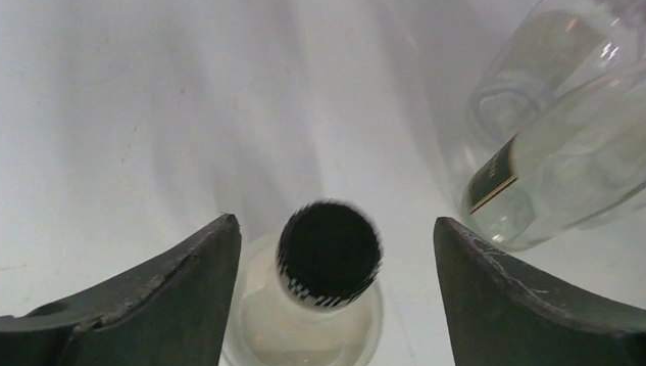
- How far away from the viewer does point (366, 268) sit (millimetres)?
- about 119 millimetres
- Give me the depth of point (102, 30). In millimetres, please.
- about 438 millimetres
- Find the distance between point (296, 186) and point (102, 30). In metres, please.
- about 0.252 metres
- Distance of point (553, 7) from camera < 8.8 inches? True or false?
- false
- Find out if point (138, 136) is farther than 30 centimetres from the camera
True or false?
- true
